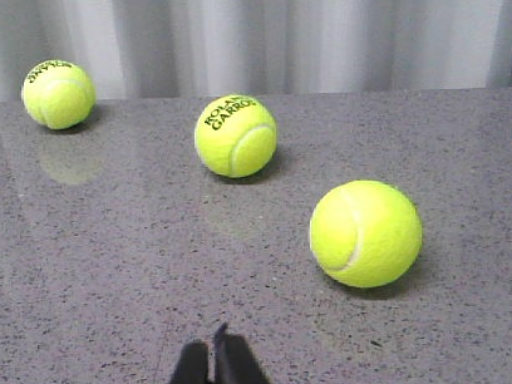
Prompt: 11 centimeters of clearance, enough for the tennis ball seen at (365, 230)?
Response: yes

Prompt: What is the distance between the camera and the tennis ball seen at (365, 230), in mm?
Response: approx. 357 millimeters

